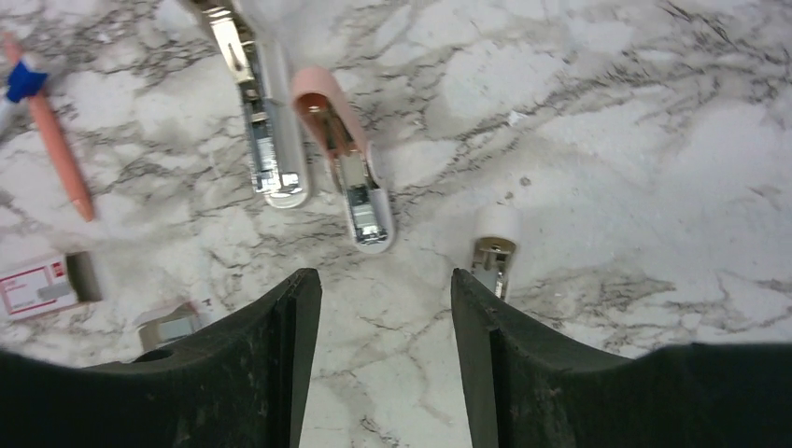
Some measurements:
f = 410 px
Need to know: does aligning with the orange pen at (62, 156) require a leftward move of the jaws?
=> yes
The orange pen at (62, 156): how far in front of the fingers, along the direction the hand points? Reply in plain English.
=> Ignoring sideways offset, the orange pen at (62, 156) is ahead of the fingertips along the approach axis by 136 mm.
